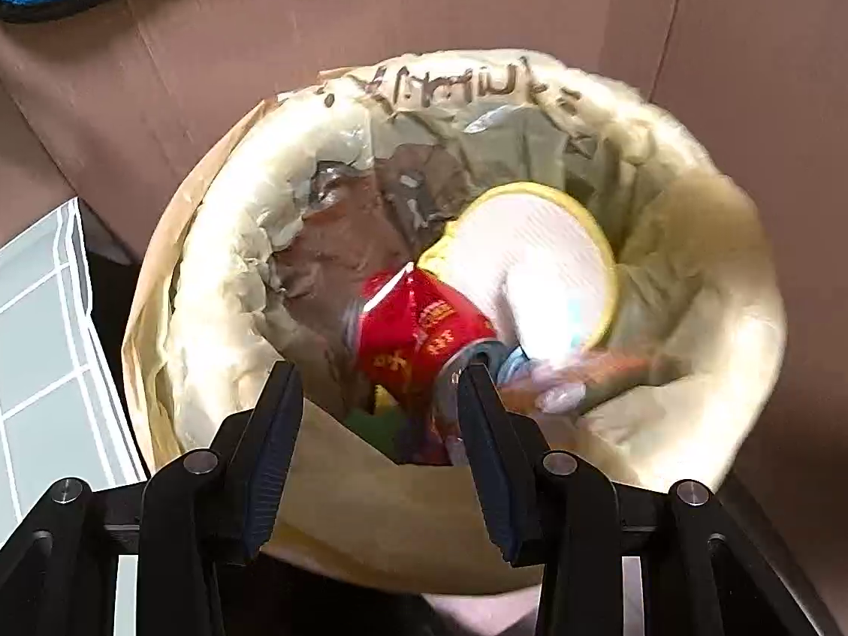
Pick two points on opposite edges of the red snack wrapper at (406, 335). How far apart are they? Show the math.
Physical span ≈ 7.0 cm
Endpoints: (367, 378), (450, 287)
Span in the image = √((450 − 367)² + (378 − 287)²) = 123 px
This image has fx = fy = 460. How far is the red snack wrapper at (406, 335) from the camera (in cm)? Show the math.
Depth = focal length × physical span / span in the image = 460 × 7.0 / 123 = 26.2 cm
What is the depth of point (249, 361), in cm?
13.2
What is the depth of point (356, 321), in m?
0.273
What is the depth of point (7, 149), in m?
0.158
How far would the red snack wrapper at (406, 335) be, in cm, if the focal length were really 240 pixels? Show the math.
Depth = focal length × physical span / span in the image = 240 × 7.0 / 123 = 13.7 cm
